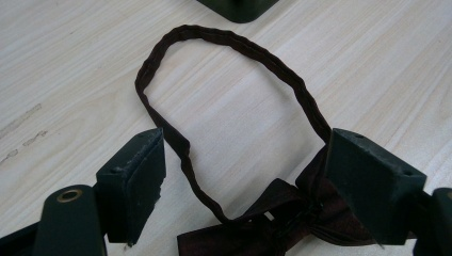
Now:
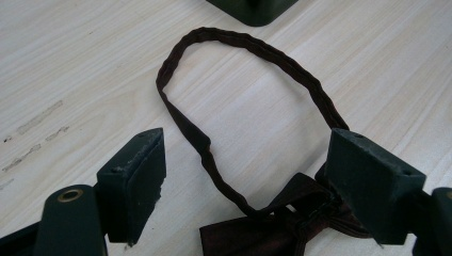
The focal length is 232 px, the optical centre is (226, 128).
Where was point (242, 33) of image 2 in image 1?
[225, 30]
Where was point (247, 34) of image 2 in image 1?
[231, 31]
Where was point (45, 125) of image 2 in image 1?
[23, 129]
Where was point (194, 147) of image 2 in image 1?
[174, 151]
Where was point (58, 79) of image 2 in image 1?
[37, 81]
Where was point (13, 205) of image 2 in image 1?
out of view
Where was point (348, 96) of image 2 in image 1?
[335, 95]
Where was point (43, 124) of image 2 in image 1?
[21, 128]
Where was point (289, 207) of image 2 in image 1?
[267, 215]
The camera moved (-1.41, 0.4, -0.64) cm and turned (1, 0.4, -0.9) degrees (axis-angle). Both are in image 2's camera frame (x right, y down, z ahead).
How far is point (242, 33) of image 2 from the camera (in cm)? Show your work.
In image 1: (225, 30)
Lens distortion: small
Corrected for the turn = (225, 30) rotated by (-1, -0.4, 0.9) degrees = (225, 35)
Shift in x = 225 - 242 = -17 px
Pixels from centre = 225 - 226 = -1 px
Depth = (focal length · move right - pixels from centre · move ahead) / shift = (232 · (-1.41) - (-1) · (-0.64)) / (-17) = (-327.12 - 0.64) / (-17) = -327.76 / (-17) = 19.3 cm
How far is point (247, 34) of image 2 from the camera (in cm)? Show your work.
In image 1: (231, 31)
Lens distortion: small
Corrected for the turn = (231, 31) rotated by (-1, -0.4, 0.9) degrees = (231, 36)
Shift in x = 231 - 247 = -16 px
Pixels from centre = 231 - 226 = 5 px
Depth = (focal length · move right - pixels from centre · move ahead) / shift = (232 · (-1.41) - 5 · (-0.64)) / (-16) = (-327.12 - (-3.2)) / (-16) = -323.92 / (-16) = 20.2 cm
